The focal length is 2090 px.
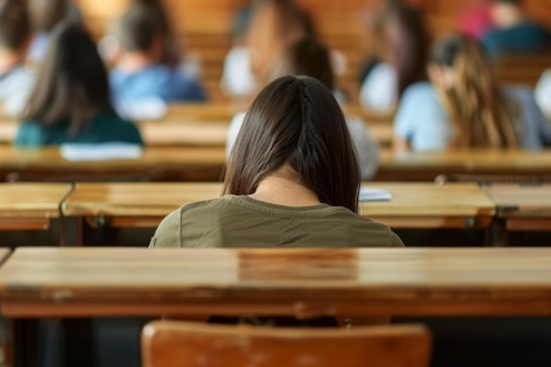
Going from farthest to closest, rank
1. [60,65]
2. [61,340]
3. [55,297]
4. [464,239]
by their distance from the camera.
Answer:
[60,65]
[464,239]
[61,340]
[55,297]

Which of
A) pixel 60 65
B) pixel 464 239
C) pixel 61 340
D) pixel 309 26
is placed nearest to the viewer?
pixel 61 340

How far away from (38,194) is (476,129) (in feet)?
10.5

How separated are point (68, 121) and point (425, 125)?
71.1 inches

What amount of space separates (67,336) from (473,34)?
13.7 meters

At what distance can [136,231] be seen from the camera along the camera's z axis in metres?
6.45

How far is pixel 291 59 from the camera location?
716 cm

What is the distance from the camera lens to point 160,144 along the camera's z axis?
10092 millimetres

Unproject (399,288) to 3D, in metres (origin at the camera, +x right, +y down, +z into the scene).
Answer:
(0.24, 0.20, 4.00)

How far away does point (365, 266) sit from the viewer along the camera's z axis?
13.8ft

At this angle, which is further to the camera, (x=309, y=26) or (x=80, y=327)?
(x=309, y=26)

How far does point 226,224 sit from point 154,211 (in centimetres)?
131

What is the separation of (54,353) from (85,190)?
38.8 inches

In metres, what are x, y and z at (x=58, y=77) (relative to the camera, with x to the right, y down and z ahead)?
(-0.83, -0.41, 7.98)

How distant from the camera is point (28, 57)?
15123 millimetres

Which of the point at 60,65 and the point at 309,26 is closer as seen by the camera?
the point at 60,65

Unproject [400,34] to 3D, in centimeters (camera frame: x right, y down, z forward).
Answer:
(68, -81, 1124)

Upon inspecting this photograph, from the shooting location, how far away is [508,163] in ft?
25.4

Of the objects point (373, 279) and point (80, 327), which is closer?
point (373, 279)

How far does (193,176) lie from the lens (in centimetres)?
794

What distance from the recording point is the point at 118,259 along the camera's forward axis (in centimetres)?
433

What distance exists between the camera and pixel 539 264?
171 inches

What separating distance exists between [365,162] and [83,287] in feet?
11.2
